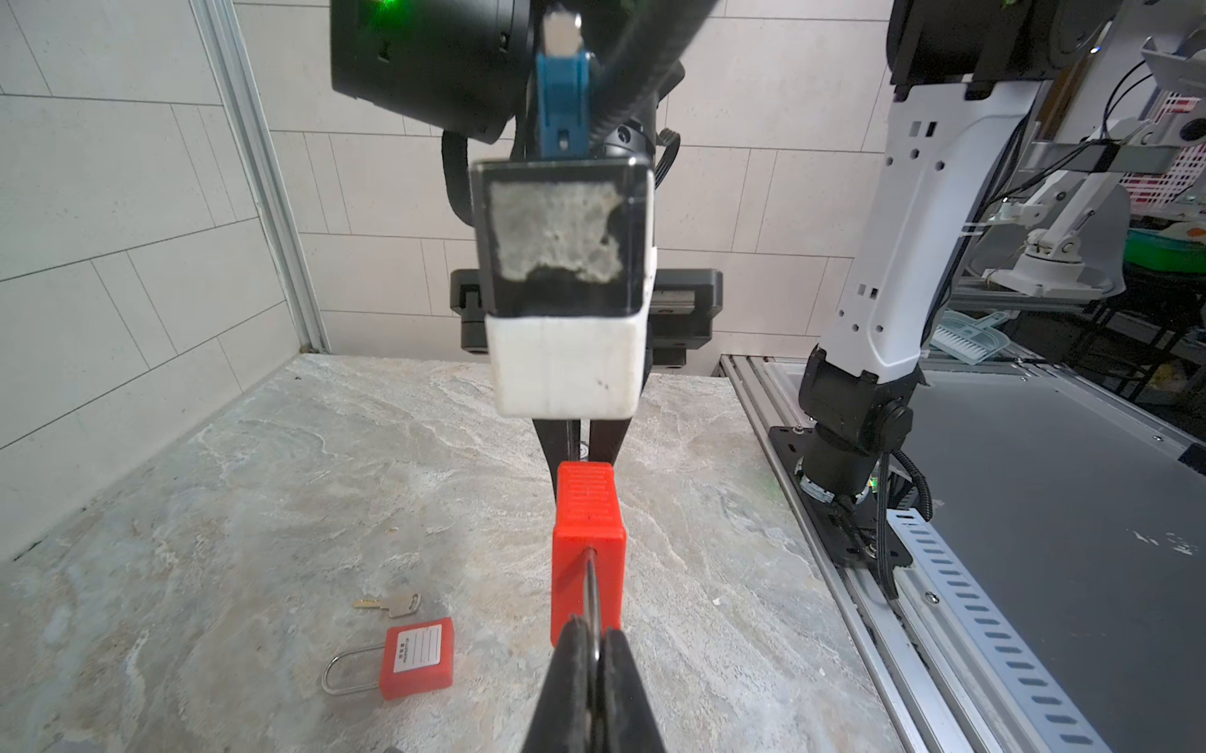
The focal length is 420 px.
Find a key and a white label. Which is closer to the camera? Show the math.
Key: at (404, 605), depth ≈ 34.7 cm
White label: at (416, 652), depth ≈ 29.7 cm
Comparison: 29.7 < 34.7
Closer to the camera: white label
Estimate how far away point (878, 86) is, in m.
0.55
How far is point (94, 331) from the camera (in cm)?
44.5
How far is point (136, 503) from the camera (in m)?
0.43
